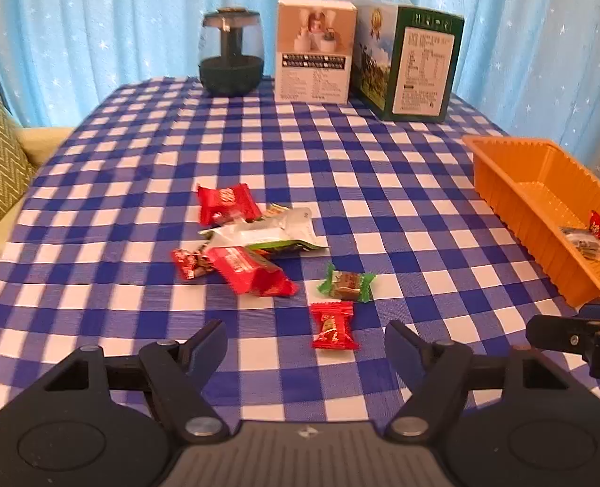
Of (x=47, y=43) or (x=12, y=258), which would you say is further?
(x=47, y=43)

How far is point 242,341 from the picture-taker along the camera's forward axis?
25.1cm

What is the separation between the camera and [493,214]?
38.4 centimetres

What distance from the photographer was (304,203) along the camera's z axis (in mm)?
374

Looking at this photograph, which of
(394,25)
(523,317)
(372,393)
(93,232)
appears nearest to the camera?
(372,393)

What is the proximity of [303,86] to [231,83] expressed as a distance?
12.8 centimetres

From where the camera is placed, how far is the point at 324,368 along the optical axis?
238 mm

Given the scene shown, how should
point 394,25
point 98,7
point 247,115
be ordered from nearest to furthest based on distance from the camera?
point 394,25
point 247,115
point 98,7

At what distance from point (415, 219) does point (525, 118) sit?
73.9 cm

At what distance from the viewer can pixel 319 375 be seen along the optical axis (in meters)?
0.23

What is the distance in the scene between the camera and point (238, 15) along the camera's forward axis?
515 millimetres

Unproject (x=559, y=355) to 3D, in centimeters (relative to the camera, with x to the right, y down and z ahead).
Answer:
(23.1, 10.1, 24.0)

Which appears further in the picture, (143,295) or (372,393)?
(143,295)

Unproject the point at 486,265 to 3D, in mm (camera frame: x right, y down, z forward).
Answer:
(189, 23, 320)

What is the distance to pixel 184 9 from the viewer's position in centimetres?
72.7

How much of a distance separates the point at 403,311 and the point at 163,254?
0.713 feet

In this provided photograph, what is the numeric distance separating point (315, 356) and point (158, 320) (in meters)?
0.12

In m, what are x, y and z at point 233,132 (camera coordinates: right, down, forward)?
(-0.095, -0.158, 0.482)

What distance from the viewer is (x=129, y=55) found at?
83.5 centimetres

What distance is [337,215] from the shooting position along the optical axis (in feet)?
1.19

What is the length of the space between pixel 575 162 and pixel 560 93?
0.52 meters

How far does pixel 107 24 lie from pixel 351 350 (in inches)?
41.06

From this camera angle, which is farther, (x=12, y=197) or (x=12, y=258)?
(x=12, y=197)
